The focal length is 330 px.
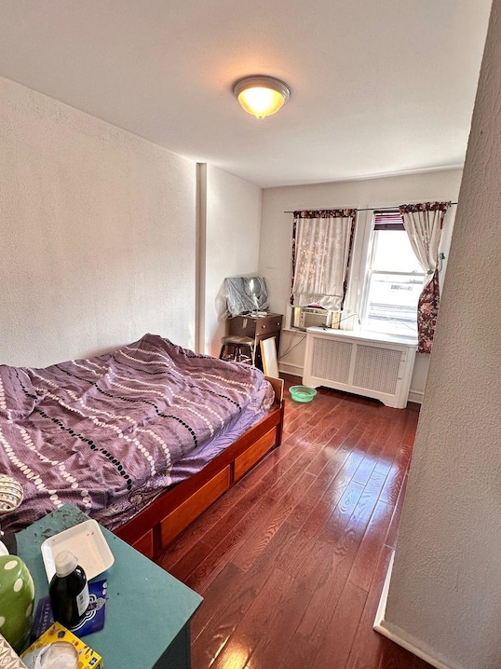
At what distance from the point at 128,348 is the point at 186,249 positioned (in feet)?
4.03

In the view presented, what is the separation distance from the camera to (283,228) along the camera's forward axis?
421 centimetres

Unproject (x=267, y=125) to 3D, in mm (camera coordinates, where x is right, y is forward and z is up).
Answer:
(121, 2360, 1452)

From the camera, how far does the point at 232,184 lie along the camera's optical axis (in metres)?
3.78

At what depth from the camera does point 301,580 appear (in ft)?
4.93

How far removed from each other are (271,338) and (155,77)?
279 centimetres

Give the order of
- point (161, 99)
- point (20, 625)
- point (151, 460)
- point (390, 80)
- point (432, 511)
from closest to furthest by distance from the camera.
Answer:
point (20, 625), point (432, 511), point (151, 460), point (390, 80), point (161, 99)

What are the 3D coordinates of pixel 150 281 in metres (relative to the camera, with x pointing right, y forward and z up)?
(-0.92, 3.07, 0.48)

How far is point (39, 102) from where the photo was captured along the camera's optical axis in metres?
2.13

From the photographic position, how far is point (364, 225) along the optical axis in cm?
367

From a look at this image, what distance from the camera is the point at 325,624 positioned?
1.31 metres

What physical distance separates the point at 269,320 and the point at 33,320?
2.50 m

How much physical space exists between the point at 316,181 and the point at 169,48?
251 centimetres

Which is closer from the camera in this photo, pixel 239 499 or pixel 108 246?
pixel 239 499

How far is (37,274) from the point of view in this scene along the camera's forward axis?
225cm

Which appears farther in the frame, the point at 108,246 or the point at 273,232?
the point at 273,232

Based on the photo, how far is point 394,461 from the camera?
2490 millimetres

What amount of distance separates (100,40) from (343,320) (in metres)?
3.17

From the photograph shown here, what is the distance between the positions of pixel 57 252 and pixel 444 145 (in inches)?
118

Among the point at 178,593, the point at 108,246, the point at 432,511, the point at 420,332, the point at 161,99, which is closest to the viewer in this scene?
the point at 178,593

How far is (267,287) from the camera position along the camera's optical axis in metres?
4.44

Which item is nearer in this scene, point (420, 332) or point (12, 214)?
point (12, 214)

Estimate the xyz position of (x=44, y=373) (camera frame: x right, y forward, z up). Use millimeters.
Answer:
(-1384, 2219, -265)
